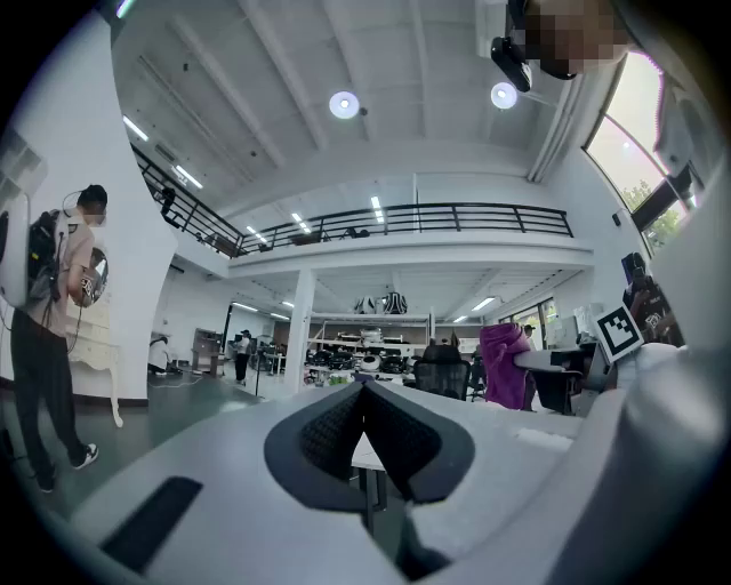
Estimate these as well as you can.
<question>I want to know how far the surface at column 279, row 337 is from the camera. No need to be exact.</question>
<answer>20 feet</answer>
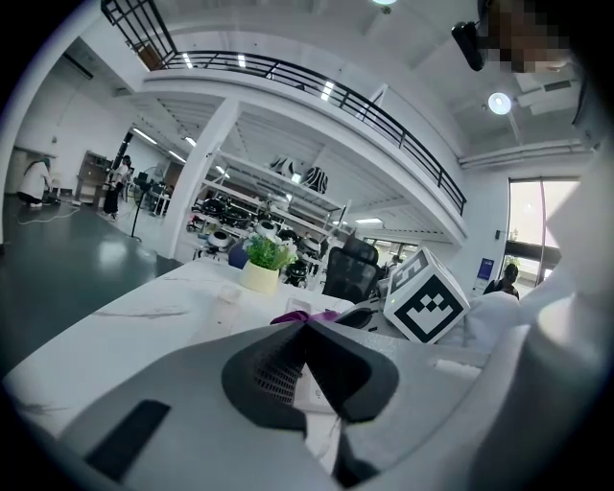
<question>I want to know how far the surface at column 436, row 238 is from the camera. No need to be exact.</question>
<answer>10 feet</answer>
